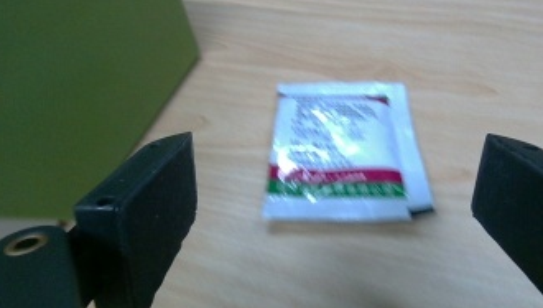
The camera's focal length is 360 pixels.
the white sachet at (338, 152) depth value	164 mm
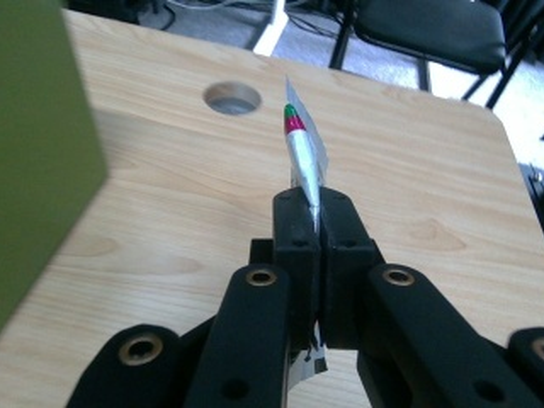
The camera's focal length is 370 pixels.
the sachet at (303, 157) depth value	113 mm
